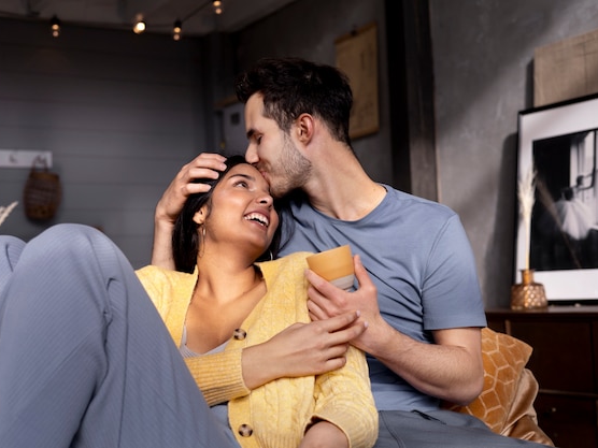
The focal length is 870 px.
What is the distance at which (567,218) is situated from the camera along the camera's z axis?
13.0ft

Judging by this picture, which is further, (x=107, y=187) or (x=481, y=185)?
(x=107, y=187)

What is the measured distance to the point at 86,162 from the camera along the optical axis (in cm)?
745

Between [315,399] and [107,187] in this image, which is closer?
[315,399]

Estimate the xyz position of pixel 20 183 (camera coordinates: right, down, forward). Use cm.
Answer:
(-228, -34, 715)

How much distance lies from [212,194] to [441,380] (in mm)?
774

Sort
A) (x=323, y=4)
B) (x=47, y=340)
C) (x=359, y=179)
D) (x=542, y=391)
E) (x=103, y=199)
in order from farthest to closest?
(x=103, y=199) > (x=323, y=4) > (x=542, y=391) > (x=359, y=179) > (x=47, y=340)

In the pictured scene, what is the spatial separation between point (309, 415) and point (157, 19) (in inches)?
243

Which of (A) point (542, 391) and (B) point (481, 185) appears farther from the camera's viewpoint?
(B) point (481, 185)

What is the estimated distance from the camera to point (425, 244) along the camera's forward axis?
220 cm

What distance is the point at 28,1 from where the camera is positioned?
22.6ft

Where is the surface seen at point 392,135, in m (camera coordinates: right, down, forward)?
(0.55, -0.52, 5.14)

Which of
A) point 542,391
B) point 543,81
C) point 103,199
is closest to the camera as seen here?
point 542,391

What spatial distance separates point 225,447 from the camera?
155 cm

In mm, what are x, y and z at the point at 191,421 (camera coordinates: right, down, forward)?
(-183, 338, 1488)

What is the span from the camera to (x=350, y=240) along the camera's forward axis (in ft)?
7.57

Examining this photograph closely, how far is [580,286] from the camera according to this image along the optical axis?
3865 millimetres

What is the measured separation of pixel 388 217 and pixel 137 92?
5.78 m

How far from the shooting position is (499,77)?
4.53 m

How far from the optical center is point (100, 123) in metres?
7.52

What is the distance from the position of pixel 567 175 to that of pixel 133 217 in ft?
15.0

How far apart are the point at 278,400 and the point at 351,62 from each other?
4.42 m

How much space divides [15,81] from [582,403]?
5.50 metres
